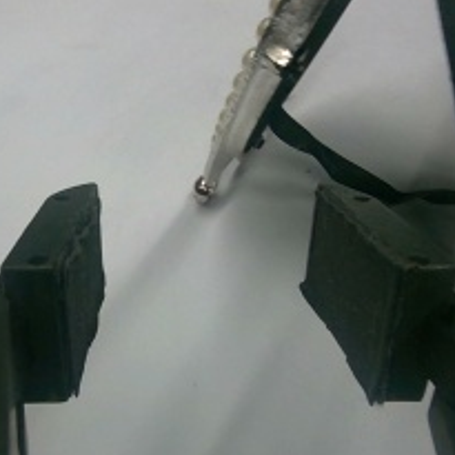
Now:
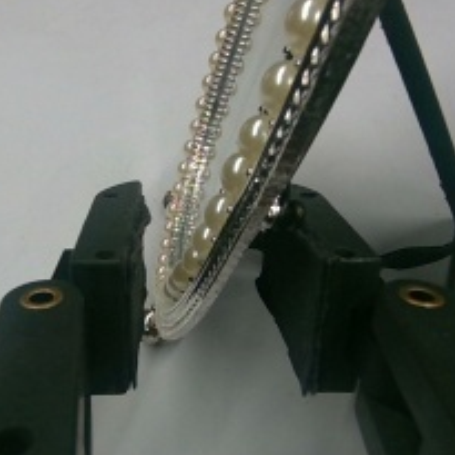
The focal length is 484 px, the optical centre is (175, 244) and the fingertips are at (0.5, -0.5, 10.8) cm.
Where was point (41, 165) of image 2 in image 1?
[137, 83]
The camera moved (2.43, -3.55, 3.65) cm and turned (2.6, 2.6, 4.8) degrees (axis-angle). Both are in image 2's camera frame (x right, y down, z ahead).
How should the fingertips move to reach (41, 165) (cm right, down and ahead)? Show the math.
In image 1: (137, 83)
Lens distortion: small
With the camera's turn undone = (137, 83) rotated by (-2.6, -2.6, -4.8) degrees = (103, 111)
Parallax in x = 103 - 41 = 62 px
Pixels from centre = 103 - 175 = -72 px
Depth = (focal length × move right - pixels from centre × move ahead) / parallax = (484 × 2.43 - (-72) × 3.65) / 62 = (1176.12 - (-262.8)) / 62 = 1438.92 / 62 = 23.2 cm
Right of the camera = (x - centre x) × depth / focal length = (41 - 175) × 23.2 / 484 = -6.4 cm
Down from the camera = (y - centre y) × depth / focal length = (165 - 244) × 23.2 / 484 = -3.8 cm
From the fingertips = (right, down, depth) - fingertips = (-6.4, -3.8, 23.2) - (0.5, -0.5, 10.8) = (-6.9, -3.3, 12.4) cm
Would the fingertips close on that exact spot? no
